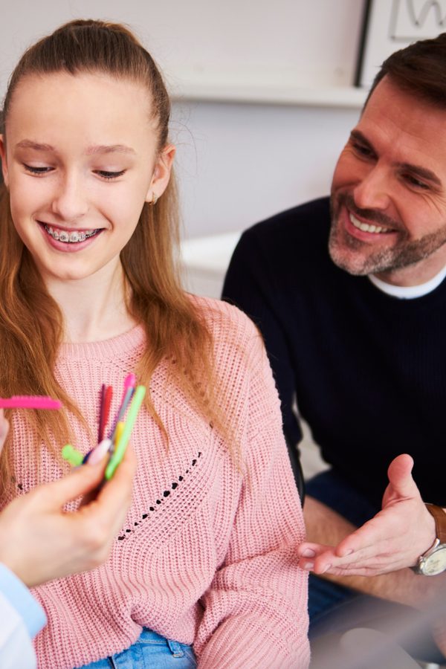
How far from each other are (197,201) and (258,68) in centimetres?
46

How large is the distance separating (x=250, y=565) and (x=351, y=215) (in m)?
0.62

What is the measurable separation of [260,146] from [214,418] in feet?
5.39

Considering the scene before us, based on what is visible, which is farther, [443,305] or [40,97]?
[443,305]

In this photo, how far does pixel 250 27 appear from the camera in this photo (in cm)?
235

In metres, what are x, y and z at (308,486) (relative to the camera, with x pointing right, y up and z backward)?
(0.17, -0.30, -1.53)

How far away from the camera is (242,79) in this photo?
2387 mm

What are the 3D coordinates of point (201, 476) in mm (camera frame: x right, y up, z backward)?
(-28, -187, -1017)

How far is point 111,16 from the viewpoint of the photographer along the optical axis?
215 centimetres

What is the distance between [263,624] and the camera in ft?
3.18

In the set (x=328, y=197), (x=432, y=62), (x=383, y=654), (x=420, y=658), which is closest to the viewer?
(x=383, y=654)

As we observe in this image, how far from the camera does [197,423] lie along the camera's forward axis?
3.42 feet

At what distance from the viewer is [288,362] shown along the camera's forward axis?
1.41 metres

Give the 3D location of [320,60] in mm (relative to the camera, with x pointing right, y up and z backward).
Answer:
(311, 871, -2451)

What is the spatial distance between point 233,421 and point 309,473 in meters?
1.33

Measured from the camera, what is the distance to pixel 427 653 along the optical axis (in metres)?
0.81

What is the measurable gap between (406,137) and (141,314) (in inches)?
20.2

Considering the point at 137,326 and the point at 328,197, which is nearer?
the point at 137,326

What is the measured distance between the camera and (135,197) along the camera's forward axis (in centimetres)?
98

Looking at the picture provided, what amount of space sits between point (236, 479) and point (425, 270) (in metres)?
0.54

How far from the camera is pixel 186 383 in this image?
1.06m

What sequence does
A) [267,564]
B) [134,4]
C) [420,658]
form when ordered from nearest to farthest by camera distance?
[420,658]
[267,564]
[134,4]

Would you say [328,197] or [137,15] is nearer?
[328,197]
